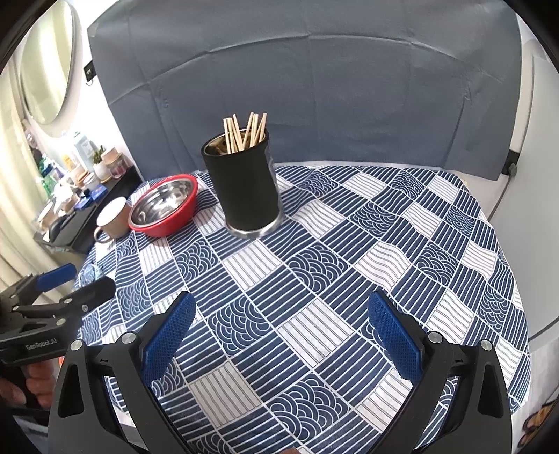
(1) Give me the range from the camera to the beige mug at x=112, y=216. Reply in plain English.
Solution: The beige mug at x=112, y=216 has a depth from the camera of 39.5 cm.
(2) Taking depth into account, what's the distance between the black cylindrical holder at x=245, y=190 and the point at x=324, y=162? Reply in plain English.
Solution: The point at x=324, y=162 lies at a distance from the black cylindrical holder at x=245, y=190 of about 26.9 cm.
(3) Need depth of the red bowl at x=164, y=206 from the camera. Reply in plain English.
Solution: From the viewpoint of this photo, the red bowl at x=164, y=206 is 45.1 cm away.
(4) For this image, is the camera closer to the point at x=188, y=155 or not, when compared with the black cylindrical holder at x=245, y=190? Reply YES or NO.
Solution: NO.
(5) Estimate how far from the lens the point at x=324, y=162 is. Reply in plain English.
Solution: The camera's distance to the point at x=324, y=162 comes out to 49.9 cm.
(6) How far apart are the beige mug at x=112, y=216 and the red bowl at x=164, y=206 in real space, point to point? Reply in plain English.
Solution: The segment joining the beige mug at x=112, y=216 and the red bowl at x=164, y=206 has a length of 14.0 cm.
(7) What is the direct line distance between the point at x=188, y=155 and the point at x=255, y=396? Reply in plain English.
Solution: The real-world distance between the point at x=188, y=155 and the point at x=255, y=396 is approximately 57.1 cm.
